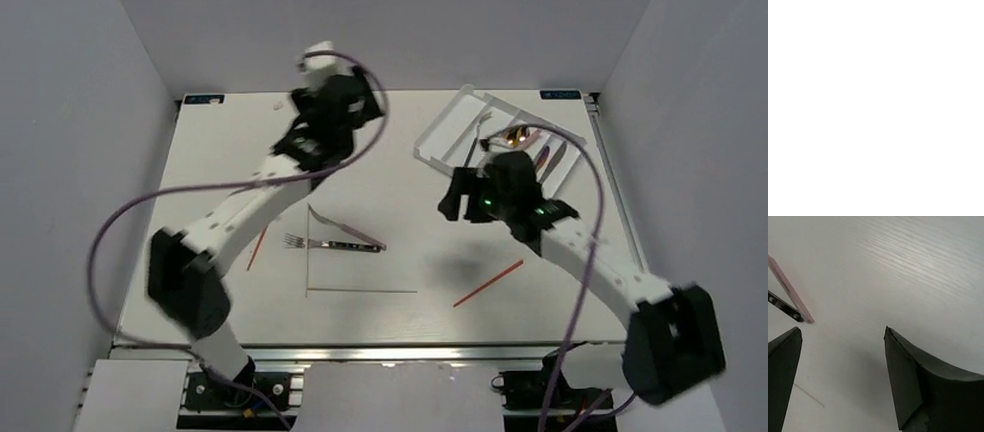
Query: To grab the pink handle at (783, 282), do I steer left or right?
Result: left
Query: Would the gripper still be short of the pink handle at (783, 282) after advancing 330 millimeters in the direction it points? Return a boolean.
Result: false
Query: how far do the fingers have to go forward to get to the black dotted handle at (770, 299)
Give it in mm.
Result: 125 millimeters
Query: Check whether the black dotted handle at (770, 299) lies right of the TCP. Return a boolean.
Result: false
